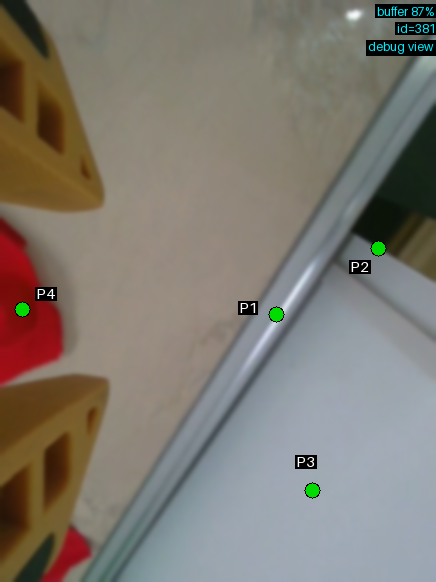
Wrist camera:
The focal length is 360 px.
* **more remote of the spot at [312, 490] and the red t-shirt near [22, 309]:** the spot at [312, 490]
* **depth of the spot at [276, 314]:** 351 mm
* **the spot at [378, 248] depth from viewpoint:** 361 mm
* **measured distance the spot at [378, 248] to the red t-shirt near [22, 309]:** 327 mm
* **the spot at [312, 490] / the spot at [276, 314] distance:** 171 mm
